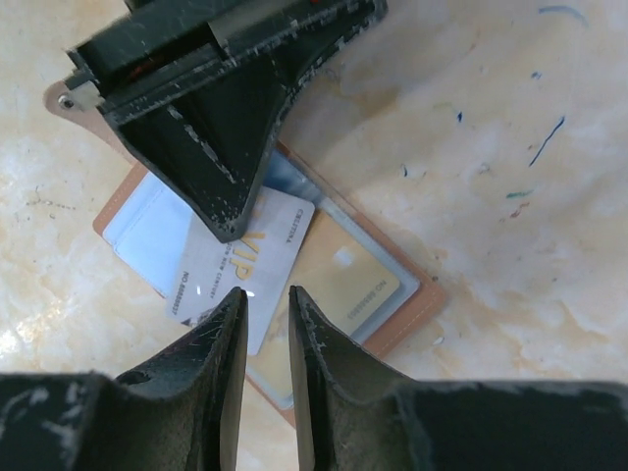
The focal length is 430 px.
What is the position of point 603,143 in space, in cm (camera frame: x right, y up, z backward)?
(12.7, 4.0, -19.6)

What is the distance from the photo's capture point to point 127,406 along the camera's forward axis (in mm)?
39

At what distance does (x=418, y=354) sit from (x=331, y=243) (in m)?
0.070

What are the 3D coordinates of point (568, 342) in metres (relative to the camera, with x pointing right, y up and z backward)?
(0.118, -0.050, -0.205)

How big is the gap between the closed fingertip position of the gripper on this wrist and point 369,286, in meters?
0.075

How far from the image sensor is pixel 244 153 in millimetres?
164

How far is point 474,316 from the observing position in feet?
0.686

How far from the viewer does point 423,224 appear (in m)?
0.208

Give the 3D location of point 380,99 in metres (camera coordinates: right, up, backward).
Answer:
(0.031, 0.064, -0.204)

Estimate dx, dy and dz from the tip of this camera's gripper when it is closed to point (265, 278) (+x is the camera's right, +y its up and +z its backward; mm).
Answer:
(-8, 0, -61)

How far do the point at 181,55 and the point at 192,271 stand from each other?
4.43 inches

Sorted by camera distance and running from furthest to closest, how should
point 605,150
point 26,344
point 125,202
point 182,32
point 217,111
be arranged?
point 26,344
point 125,202
point 605,150
point 217,111
point 182,32

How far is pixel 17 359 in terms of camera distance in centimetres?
24.2

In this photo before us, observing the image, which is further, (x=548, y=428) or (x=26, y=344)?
(x=26, y=344)

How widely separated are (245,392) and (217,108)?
151 millimetres

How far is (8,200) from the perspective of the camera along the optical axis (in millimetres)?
233

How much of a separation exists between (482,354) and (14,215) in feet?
0.873

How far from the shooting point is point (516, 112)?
19.8 centimetres

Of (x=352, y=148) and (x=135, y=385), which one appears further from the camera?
(x=352, y=148)

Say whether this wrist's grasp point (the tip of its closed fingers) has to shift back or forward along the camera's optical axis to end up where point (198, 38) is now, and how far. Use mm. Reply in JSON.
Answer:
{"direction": "back", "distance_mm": 24}

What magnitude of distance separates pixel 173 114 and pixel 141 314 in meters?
0.131

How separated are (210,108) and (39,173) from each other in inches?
5.65

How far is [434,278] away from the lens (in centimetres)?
20.9

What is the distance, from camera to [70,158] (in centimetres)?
22.5

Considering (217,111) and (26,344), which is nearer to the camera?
(217,111)

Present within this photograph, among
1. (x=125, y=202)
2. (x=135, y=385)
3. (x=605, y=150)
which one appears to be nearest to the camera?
(x=135, y=385)

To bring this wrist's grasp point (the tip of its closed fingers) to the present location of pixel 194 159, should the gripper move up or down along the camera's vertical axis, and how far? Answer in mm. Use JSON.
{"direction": "up", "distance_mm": 51}
